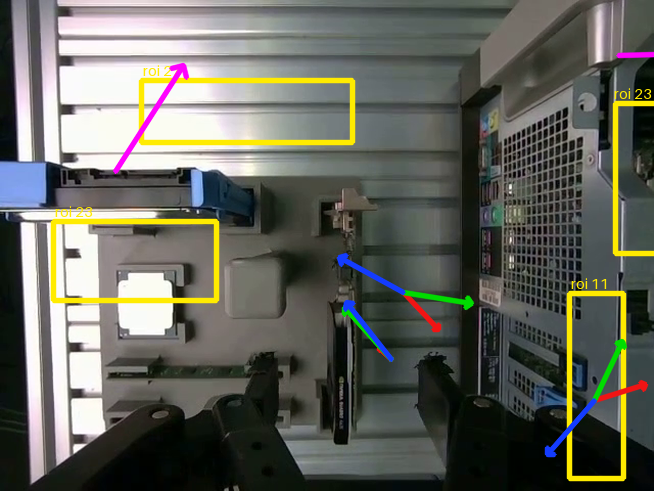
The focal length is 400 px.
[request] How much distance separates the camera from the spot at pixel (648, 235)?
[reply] 0.173m
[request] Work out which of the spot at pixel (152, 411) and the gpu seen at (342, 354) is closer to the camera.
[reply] the spot at pixel (152, 411)
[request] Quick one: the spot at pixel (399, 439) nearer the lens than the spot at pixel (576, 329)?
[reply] no
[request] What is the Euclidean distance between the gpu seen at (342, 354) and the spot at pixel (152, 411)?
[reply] 0.174m
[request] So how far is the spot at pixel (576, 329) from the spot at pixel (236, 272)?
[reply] 0.174m
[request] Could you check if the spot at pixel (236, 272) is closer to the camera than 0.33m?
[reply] yes
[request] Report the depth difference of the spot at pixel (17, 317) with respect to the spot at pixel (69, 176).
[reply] 0.170m
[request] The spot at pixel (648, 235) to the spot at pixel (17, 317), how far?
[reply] 0.455m
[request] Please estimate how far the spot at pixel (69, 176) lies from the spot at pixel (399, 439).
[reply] 0.314m
